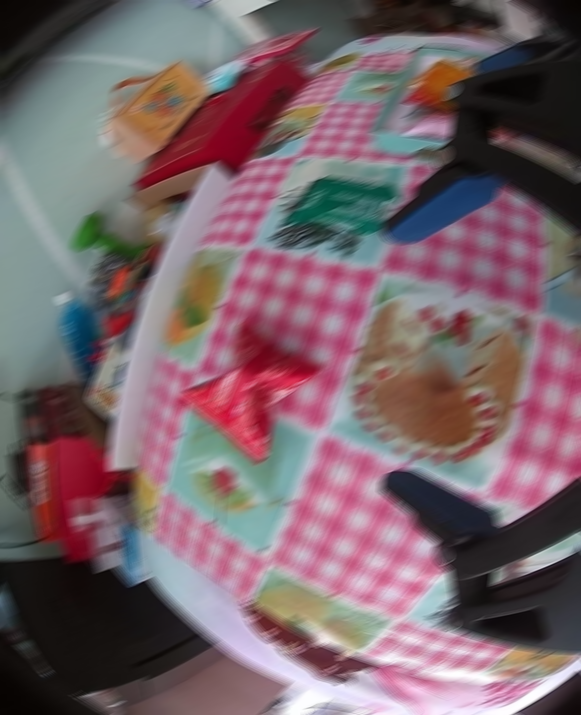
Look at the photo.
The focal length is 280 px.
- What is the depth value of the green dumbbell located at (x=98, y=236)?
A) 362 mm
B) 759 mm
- A
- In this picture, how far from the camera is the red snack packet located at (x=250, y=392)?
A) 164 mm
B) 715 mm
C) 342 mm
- A
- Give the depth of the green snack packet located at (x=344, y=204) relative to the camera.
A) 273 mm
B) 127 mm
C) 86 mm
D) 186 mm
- D
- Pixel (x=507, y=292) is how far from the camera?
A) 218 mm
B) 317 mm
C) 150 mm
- C
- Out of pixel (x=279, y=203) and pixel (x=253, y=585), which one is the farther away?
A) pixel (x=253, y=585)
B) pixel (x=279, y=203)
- B
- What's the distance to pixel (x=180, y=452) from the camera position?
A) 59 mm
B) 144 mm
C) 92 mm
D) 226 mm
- D
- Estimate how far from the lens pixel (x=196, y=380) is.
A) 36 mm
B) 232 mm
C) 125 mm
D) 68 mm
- B
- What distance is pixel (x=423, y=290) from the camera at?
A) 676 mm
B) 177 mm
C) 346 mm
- B
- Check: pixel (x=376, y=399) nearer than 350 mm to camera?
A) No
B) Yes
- B
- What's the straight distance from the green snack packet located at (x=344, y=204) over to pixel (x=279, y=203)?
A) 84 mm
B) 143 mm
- A
